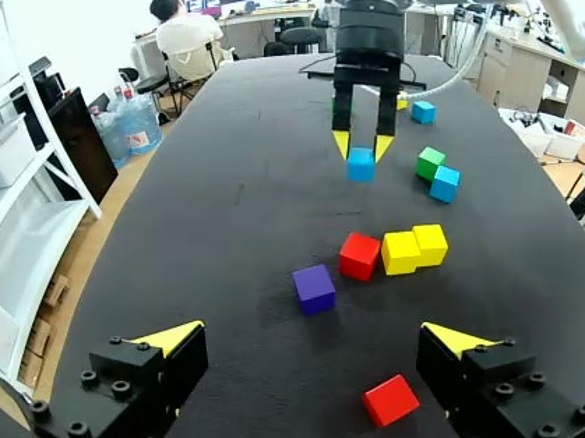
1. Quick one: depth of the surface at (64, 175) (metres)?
Maybe 1.31 m.
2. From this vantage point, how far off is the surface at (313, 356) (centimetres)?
Around 23 cm.
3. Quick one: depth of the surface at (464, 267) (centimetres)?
27 cm or so.
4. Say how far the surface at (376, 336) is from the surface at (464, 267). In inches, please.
~5 in
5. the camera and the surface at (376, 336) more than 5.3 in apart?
yes
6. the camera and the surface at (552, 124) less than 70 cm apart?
no
